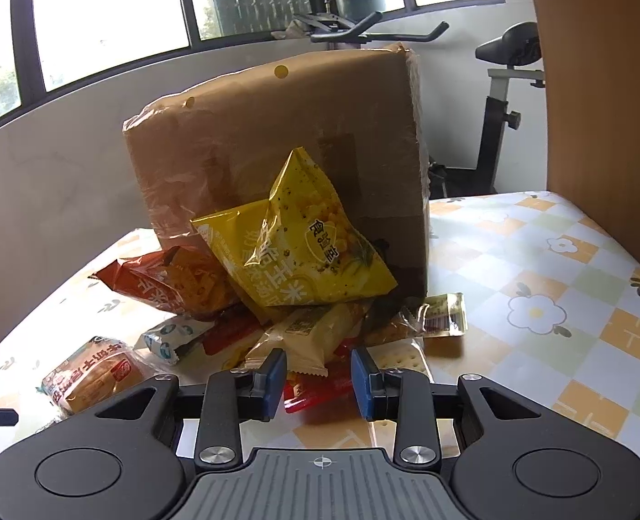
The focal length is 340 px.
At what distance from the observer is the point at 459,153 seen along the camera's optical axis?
1242 mm

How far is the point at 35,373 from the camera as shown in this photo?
11.92 inches

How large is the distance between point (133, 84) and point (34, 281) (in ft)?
2.715

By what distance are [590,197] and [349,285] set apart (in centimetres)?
50.7

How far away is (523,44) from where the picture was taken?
59.2 cm

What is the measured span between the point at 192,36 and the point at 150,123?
1.316 m

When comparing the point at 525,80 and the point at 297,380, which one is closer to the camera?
the point at 297,380

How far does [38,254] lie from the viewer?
94.2 centimetres

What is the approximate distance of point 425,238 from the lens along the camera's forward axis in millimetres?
278

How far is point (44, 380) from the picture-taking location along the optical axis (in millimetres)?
225

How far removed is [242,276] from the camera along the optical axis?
9.17 inches

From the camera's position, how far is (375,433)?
0.192 metres

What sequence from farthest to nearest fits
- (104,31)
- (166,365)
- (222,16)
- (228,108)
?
(222,16)
(104,31)
(166,365)
(228,108)

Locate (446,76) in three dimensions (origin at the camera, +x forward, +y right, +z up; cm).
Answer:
(112.0, 48.7, 71.7)

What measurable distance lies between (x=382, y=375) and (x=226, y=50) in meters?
1.481

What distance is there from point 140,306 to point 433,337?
35.6cm

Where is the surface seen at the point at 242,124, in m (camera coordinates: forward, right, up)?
(0.260, -0.063, 0.111)

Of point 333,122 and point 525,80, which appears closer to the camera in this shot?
point 333,122

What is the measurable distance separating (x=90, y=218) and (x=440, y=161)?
1.406 metres

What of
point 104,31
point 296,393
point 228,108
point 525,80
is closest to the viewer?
point 296,393

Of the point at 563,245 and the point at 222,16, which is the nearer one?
the point at 563,245

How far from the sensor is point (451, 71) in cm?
109.5

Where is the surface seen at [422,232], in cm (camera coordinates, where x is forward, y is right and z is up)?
(27.3, 8.5, 2.3)
